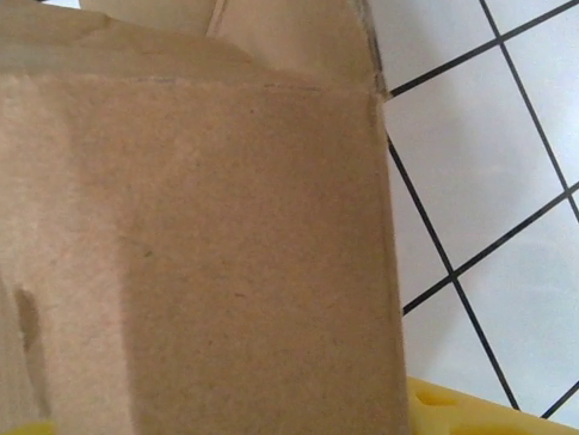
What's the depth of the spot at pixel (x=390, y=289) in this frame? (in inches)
~2.5 inches
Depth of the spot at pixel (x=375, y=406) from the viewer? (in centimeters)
~6.1 centimeters
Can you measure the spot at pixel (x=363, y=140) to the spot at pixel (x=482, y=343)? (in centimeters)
~22.8 centimeters
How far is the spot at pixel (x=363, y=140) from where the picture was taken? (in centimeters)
~6.5 centimeters
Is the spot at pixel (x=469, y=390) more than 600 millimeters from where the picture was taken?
no
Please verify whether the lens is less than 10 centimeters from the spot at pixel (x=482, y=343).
no
